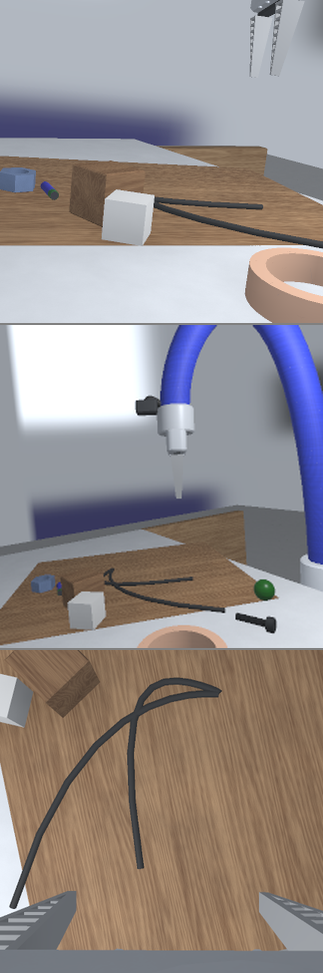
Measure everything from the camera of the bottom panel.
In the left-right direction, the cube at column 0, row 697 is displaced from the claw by 0.145 m to the left.
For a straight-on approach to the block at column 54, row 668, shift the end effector 0.092 m to the left and 0.162 m up.
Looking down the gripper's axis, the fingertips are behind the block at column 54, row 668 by 0.117 m.
